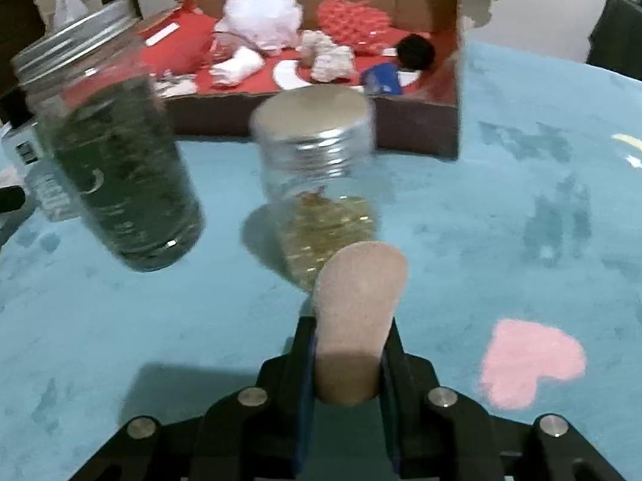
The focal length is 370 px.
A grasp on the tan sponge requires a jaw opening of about 0.026 meters.
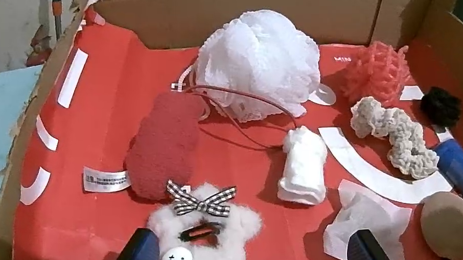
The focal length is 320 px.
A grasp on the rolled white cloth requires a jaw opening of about 0.024 meters.
